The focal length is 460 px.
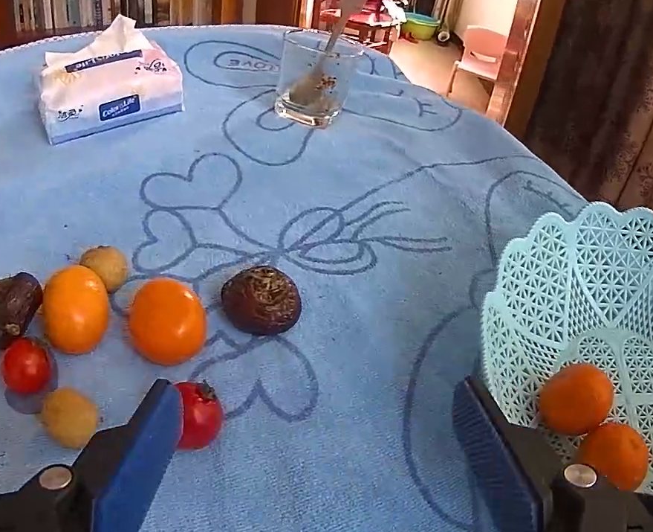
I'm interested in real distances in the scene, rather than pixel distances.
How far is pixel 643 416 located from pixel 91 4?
5.077ft

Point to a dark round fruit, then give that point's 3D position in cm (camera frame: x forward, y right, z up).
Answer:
(261,300), at (22.2, -3.2, -1.7)

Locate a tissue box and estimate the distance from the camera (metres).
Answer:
(111, 90), 0.327 metres

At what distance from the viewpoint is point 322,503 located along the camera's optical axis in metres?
0.171

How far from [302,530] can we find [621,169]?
2.989 ft

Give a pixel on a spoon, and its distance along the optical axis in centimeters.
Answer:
[336, 31], 39.0 centimeters

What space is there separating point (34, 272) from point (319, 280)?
17.1cm

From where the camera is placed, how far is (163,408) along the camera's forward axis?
0.101m

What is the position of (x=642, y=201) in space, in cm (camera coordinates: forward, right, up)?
(76.0, 64.3, 13.0)

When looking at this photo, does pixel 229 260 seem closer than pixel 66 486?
No

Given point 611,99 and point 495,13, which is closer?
point 611,99

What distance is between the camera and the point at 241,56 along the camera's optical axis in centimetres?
47.4

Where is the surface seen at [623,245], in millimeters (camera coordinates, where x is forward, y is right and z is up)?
(249, 191, 13)

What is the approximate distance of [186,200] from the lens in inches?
11.50

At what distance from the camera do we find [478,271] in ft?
0.940

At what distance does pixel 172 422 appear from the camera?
10.6 cm

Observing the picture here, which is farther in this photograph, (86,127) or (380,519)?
(86,127)

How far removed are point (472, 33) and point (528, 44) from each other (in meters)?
2.364

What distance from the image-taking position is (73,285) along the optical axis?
194mm

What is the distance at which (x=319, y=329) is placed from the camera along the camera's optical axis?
238mm
